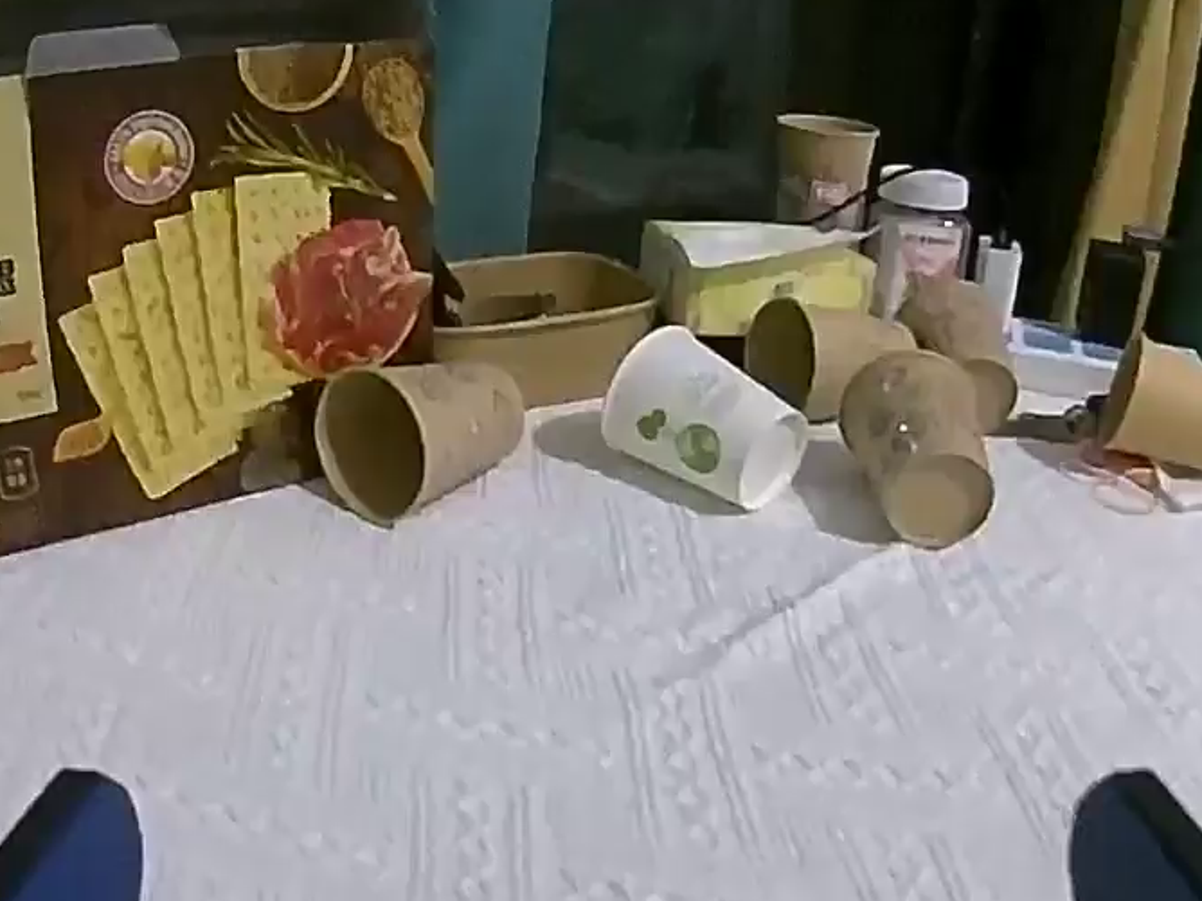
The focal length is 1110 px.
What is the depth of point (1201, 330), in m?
1.119
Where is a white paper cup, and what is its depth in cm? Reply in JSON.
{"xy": [688, 412], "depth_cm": 53.2}
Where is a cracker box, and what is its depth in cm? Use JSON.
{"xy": [69, 234], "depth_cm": 42.6}
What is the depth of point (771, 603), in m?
0.469
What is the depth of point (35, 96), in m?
0.395
